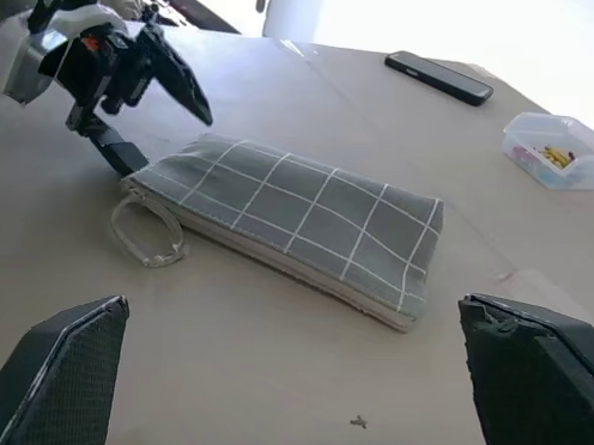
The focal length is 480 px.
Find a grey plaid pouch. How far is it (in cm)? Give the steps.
Pixel: (349, 233)
Endpoints: (123, 184), (428, 262)
Apparent span = √((428 - 123)² + (262 - 184)²) = 315 px
Physical span ≈ 22.9 cm
Distance = focal length · physical span / apparent span = 480 · 22.9 / 315 = 34.9 cm
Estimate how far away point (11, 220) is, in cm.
31.2
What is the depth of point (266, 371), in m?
0.266
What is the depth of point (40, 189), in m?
0.340
